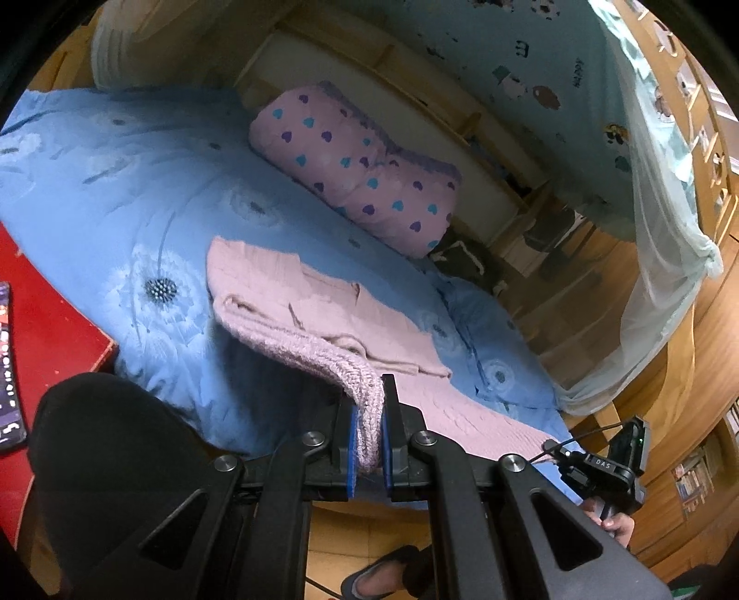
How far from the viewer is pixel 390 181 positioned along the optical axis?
96.0 centimetres

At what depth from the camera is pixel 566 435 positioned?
2.315 ft

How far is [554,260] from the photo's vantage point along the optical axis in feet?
4.001

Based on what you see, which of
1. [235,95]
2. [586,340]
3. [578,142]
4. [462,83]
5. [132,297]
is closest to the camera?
[132,297]

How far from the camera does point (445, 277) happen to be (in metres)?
1.175

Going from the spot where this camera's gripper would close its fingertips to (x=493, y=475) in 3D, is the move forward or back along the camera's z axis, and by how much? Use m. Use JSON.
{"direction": "back", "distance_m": 0.069}

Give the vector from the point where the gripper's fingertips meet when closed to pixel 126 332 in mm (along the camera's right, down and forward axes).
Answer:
(-236, -11, 70)

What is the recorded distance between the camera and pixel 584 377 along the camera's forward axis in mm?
770

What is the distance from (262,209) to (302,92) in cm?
58.3

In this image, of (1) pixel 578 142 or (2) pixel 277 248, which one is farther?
(1) pixel 578 142

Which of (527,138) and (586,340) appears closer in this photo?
(586,340)

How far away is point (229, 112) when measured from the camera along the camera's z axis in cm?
108.3

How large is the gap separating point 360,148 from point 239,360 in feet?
2.955

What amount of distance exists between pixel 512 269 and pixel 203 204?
151.0 centimetres

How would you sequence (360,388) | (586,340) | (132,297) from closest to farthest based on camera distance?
(360,388) → (132,297) → (586,340)

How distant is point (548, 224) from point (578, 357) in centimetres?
89.2

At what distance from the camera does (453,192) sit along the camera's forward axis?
1.068m

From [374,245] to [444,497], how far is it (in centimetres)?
100.8

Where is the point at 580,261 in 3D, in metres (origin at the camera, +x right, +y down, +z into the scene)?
(0.994, -0.219, 1.055)

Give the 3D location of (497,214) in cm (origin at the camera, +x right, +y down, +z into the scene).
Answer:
(80.9, -58.7, 159.8)

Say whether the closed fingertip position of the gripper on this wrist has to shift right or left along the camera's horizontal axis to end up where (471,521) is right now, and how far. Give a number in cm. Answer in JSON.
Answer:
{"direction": "right", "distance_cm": 2.1}

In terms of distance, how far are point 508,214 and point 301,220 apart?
1413mm

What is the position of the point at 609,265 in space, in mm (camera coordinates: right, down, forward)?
(1039, -185, 894)

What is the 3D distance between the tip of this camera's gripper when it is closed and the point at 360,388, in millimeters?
24

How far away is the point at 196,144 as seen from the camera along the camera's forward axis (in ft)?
2.093

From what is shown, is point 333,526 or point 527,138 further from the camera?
point 527,138

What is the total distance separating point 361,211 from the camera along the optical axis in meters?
0.990
